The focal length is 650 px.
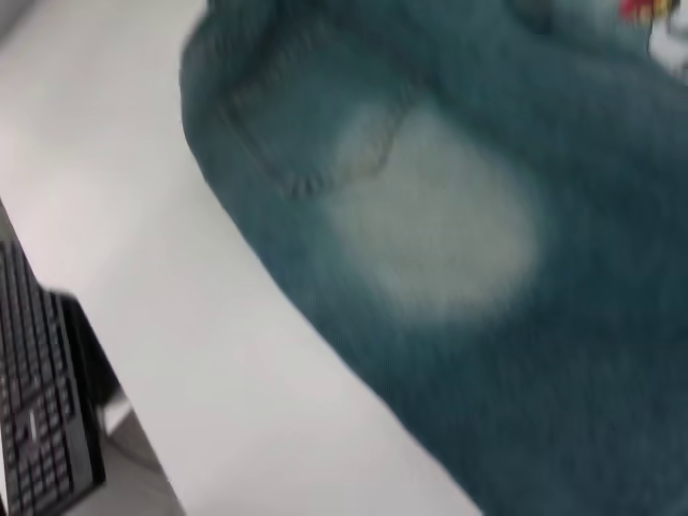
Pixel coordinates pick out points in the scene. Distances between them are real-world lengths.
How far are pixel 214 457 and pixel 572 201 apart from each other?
223 millimetres

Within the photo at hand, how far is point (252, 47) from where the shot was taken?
18.95 inches

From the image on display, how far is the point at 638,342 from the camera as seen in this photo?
0.260 m

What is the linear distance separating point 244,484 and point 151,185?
249mm

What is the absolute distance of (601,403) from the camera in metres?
0.258

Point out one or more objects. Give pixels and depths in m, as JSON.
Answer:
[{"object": "black keyboard", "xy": [38, 399], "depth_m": 0.746}, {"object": "shorts", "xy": [461, 215], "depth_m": 0.329}]

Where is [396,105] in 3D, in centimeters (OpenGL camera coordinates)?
(2.7, 9.1, -38.7)

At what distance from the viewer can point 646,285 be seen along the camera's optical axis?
26.8 centimetres

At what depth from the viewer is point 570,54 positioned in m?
0.334

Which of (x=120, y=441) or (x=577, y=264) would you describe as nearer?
(x=577, y=264)

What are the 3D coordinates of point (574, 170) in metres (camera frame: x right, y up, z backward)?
(0.104, 0.042, -0.305)

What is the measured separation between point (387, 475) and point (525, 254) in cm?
11.8

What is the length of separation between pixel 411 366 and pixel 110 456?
1.608ft

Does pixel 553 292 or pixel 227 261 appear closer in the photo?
pixel 553 292

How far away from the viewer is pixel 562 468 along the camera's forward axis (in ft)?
0.835

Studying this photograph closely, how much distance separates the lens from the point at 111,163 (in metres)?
0.529

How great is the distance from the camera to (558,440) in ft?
0.852

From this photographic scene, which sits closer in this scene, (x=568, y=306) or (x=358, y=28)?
(x=568, y=306)
